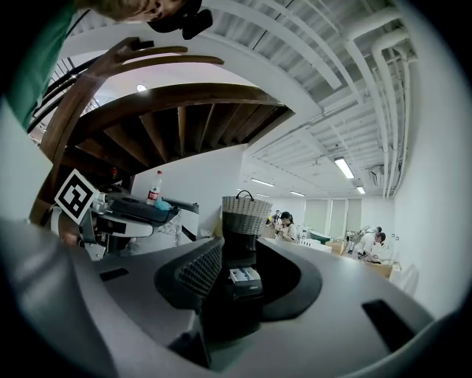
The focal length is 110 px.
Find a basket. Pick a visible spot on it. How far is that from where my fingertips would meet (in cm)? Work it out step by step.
Where the fingertips would meet: at (231, 237), depth ≈ 10.7 cm
Basket: at (245, 214), depth ≈ 85.1 cm
Forward = object depth − fingertip depth = 85.1 − 10.7 = 74.4 cm
Right of the fingertips ≈ 6.0 cm
Down from the fingertips ≈ 17.7 cm
Distance = √(forward² + right² + down²) = √(74.4² + 6.0² + 17.7²) = 76.7 cm
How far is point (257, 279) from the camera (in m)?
0.491
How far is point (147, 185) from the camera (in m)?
1.519
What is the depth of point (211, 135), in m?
1.570
